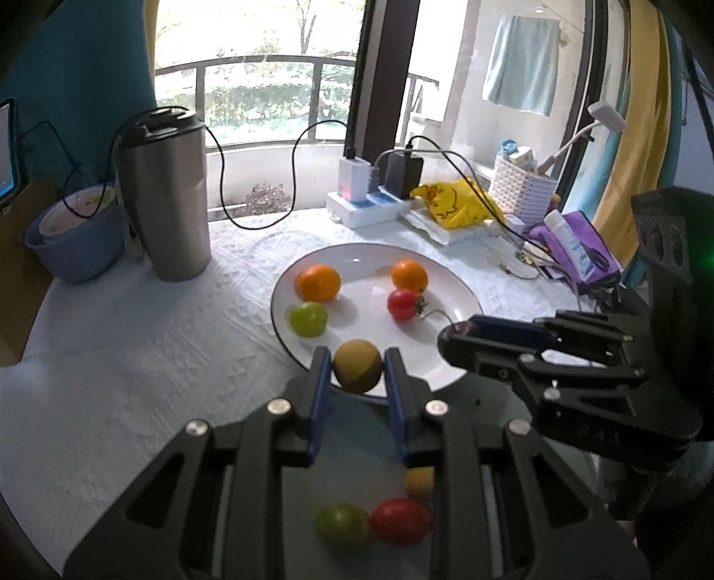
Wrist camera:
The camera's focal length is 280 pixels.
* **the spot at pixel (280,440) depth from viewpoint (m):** 0.069
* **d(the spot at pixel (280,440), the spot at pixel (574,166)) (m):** 1.157
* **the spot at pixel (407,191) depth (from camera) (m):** 0.392
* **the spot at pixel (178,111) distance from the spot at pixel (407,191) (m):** 0.328
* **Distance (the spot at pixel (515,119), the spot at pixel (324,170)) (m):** 1.320
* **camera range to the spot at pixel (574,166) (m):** 0.689
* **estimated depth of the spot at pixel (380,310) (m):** 0.246
